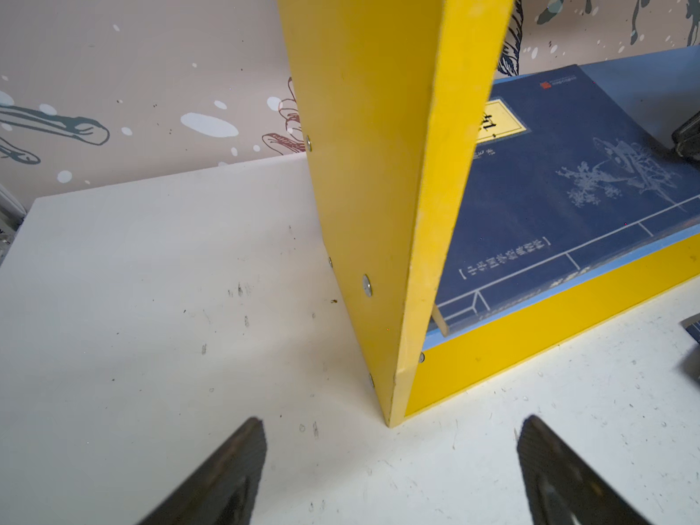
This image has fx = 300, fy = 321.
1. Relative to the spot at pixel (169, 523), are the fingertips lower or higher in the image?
higher
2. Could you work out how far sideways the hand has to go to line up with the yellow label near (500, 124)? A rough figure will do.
right 7 cm
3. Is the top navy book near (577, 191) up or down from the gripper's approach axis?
up
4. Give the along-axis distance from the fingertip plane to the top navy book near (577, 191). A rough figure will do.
around 9 cm
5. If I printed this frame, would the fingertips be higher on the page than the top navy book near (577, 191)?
no
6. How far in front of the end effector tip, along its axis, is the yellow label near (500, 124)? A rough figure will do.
around 14 cm
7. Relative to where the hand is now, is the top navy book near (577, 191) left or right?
right
